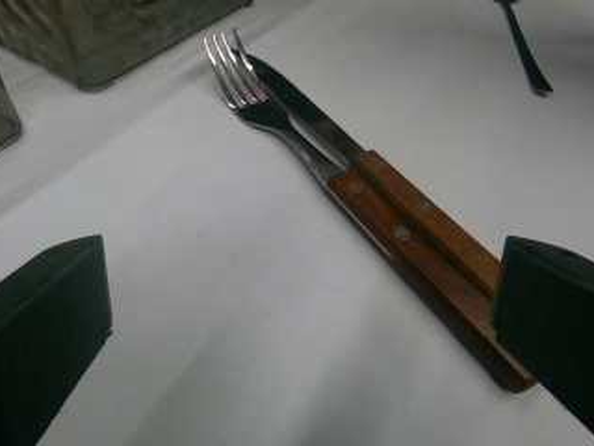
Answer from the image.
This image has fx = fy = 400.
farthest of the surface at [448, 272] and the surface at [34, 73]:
surface at [34, 73]
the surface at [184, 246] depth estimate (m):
0.148
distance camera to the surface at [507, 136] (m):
0.222
